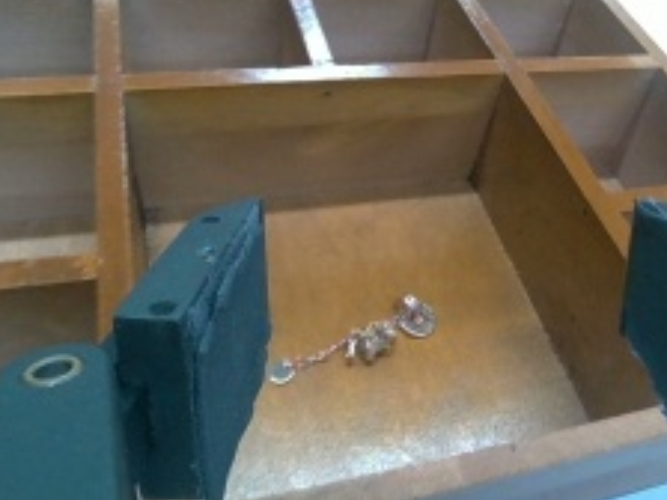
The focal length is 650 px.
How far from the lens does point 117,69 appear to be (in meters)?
0.19

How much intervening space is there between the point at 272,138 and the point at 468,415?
105mm

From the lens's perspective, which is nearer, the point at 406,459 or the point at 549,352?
the point at 406,459

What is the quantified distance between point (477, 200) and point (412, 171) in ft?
0.09

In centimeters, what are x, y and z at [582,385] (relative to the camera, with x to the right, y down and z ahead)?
(7.4, 4.0, 18.8)

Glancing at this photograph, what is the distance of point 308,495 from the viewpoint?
11.9cm

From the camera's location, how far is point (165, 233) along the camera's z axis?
216mm

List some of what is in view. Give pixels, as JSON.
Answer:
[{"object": "chain", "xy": [361, 337]}]

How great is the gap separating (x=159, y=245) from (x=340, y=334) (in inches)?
2.58

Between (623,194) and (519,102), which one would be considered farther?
(519,102)

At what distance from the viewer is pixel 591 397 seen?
18.5cm

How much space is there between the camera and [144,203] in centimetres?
21.8

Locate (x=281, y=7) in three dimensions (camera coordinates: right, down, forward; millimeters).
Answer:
(-19, -89, 238)

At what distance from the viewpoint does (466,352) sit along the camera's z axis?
0.20m

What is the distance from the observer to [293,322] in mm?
199

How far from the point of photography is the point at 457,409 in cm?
18.4

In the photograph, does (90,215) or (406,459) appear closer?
(406,459)

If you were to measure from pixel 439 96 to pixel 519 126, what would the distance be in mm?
28
